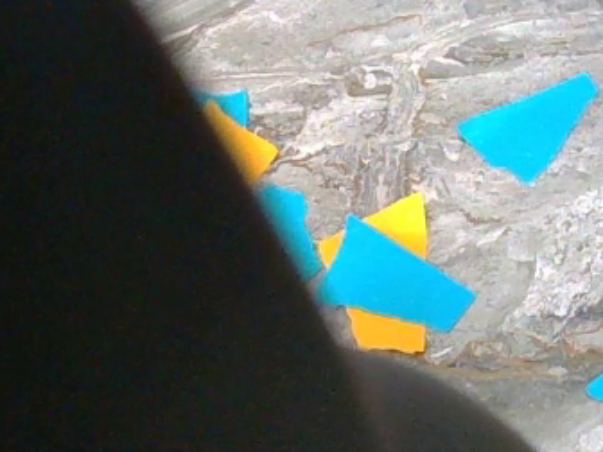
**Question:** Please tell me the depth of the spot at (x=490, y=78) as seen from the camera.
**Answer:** The camera is 360 mm from the spot at (x=490, y=78).

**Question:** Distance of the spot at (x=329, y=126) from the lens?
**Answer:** It's roughly 383 mm from the lens.

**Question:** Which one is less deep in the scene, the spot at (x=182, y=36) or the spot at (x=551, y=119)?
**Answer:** The spot at (x=551, y=119) is closer.

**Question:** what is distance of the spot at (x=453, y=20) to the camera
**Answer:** 387 mm or so.

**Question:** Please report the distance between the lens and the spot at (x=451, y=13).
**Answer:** About 390 mm.

